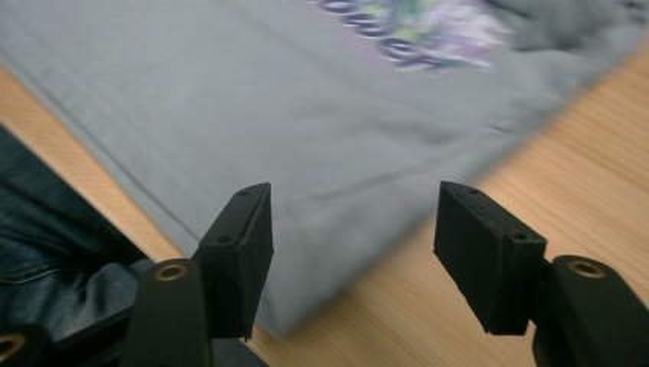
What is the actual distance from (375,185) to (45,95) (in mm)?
173

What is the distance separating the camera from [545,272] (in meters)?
0.07

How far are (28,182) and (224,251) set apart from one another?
297mm

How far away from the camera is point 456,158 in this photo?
0.17 m

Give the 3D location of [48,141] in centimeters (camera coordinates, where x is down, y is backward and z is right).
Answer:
(-2.0, -16.0, -13.3)

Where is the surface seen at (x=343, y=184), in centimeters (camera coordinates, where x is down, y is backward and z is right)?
(0.0, -15.9, 0.9)

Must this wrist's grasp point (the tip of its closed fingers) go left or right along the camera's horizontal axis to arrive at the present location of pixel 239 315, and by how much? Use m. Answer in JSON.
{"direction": "left", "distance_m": 0.027}

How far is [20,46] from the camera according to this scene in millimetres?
178

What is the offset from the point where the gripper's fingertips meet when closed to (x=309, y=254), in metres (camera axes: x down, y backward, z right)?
(0.025, -0.035, -0.015)

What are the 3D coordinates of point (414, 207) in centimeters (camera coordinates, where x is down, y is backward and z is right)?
(1.1, -15.7, 4.3)

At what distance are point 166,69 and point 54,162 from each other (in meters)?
0.07

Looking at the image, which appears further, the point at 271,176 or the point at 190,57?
the point at 190,57

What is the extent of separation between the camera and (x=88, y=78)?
0.17 metres

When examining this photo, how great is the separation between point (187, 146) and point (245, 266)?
10.9cm

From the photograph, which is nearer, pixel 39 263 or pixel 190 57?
pixel 190 57

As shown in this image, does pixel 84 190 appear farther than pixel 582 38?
No

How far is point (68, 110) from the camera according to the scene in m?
0.17

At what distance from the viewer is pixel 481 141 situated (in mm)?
171

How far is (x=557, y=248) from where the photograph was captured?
15.6 centimetres

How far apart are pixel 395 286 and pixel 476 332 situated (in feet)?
0.13

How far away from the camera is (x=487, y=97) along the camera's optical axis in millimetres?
181

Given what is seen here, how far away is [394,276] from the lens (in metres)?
0.15

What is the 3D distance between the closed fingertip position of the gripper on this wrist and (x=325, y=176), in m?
0.05

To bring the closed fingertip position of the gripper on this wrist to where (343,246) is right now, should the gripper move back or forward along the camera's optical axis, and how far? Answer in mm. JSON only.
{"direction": "forward", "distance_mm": 37}

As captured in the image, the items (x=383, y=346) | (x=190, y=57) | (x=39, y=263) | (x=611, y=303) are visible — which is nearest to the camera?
(x=611, y=303)

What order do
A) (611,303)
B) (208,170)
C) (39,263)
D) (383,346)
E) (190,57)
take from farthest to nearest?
(39,263)
(190,57)
(208,170)
(383,346)
(611,303)

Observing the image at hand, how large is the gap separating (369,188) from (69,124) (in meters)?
0.15
